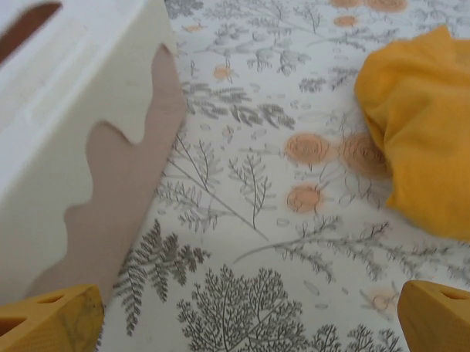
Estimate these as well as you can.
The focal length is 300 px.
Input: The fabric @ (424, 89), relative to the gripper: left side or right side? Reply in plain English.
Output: Confirmed: right.
